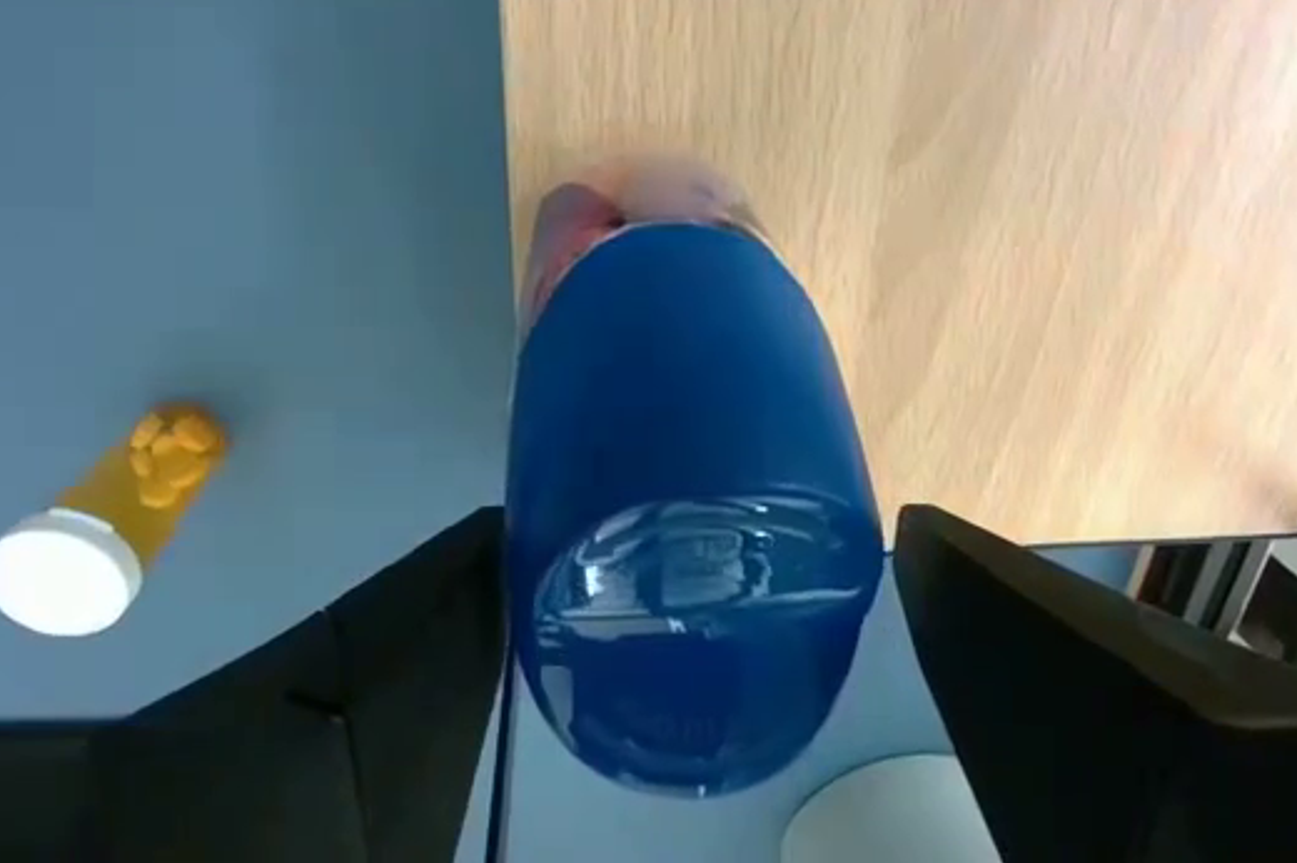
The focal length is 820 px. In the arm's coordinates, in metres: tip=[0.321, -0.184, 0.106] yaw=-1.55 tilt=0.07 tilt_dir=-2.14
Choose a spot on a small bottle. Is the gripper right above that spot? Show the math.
Small bottle: pixel (68, 562)
Spot straight below the gripper: (728, 548)
Error right in the picture ≈ -0.123 m
Error up in the picture ≈ -0.031 m
Picture right, in the arm's axes = (cos(yaw), sin(yaw)) = (cos(-1.55), sin(-1.55)) = (0.021, -1.000)
Picture up, in the arm's axes = (-sin(yaw), cos(yaw)) = (1.000, 0.021)
Move = error right × picture right + error up × picture up = -0.123 × (0.021, -1.000) + (-0.031) × (1.000, 0.021) = (-0.034, 0.122) m
New position = tip + move = (0.321, -0.184) + (-0.034, 0.122) = (0.287, -0.062) m
Distance to move = √((-0.034)² + 0.122²) = 0.127 m
Lined up (within 0.02 m)? 0.127 ≥ 0.02, so no
